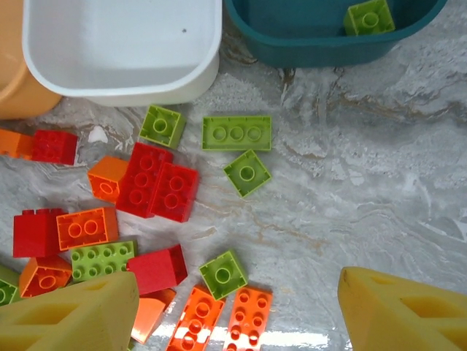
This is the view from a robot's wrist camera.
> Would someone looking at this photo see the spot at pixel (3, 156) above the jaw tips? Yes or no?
yes
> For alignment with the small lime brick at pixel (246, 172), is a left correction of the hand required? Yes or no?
no
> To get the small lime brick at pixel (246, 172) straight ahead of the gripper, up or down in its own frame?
down
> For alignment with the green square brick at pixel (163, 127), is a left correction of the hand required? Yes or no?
yes
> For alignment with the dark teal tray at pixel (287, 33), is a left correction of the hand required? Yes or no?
no
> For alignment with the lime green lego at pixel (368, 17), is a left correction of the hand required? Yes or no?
no
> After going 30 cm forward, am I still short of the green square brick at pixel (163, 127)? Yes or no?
no
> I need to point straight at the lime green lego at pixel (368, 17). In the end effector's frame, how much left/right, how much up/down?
right by 117 mm; up by 91 mm
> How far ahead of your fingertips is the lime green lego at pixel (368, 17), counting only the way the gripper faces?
about 210 mm
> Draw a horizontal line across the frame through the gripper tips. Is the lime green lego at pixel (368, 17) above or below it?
above
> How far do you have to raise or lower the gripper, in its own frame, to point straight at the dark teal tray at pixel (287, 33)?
up by 80 mm
